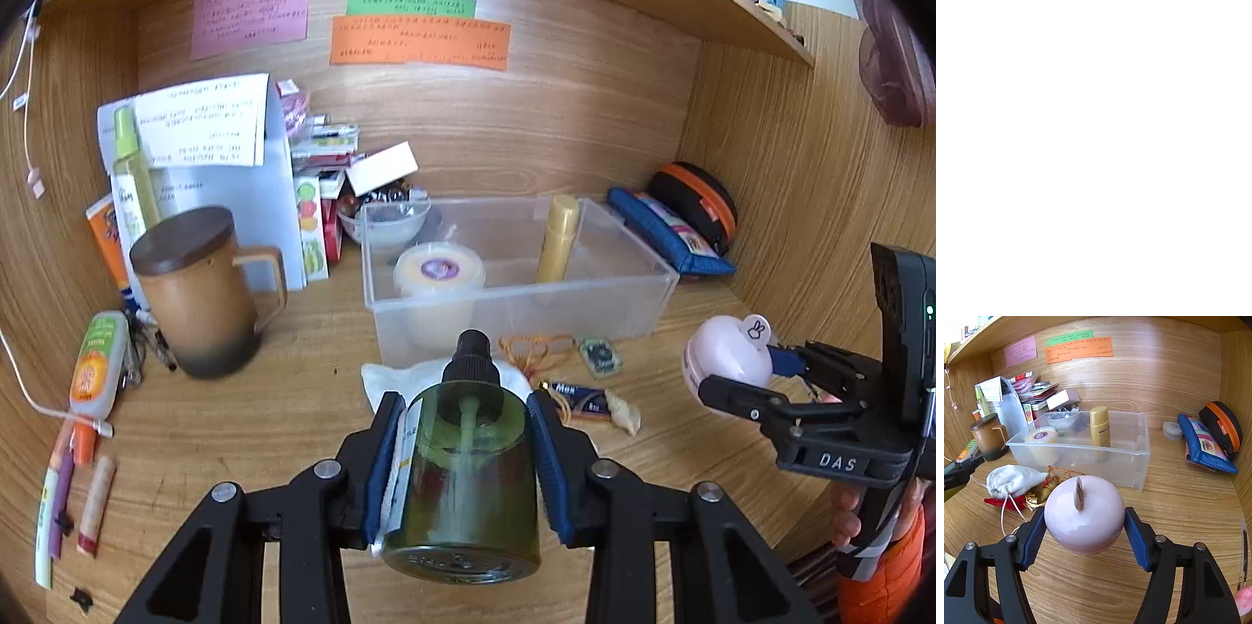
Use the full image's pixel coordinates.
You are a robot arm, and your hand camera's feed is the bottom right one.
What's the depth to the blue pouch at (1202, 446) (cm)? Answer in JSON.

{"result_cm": 22.6}

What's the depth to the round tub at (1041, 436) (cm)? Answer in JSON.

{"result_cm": 26.0}

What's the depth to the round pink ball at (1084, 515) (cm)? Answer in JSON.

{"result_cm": 8.4}

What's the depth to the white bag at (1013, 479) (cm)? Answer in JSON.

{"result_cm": 18.8}

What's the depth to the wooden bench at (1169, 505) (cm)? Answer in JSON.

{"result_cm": 20.6}

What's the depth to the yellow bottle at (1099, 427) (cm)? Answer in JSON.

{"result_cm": 24.4}

